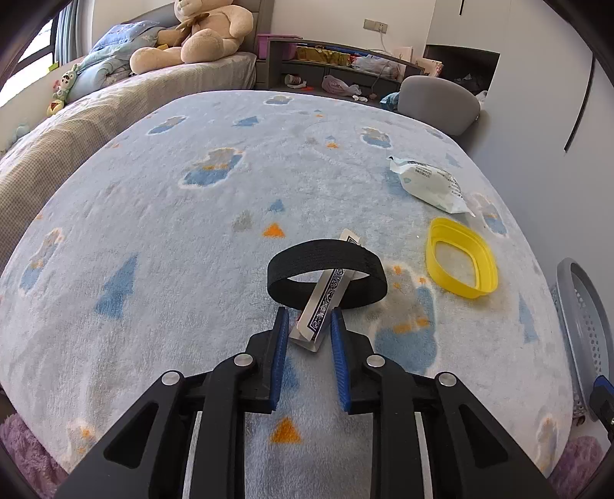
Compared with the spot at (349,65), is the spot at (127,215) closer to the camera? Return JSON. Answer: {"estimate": true}
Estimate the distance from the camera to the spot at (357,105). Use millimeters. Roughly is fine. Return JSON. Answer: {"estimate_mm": 445}
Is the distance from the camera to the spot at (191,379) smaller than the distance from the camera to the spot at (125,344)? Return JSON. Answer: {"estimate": true}
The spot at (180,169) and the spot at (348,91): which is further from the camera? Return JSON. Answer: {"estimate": "spot at (348,91)"}
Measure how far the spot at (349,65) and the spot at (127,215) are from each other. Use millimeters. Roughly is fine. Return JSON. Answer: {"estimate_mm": 1687}
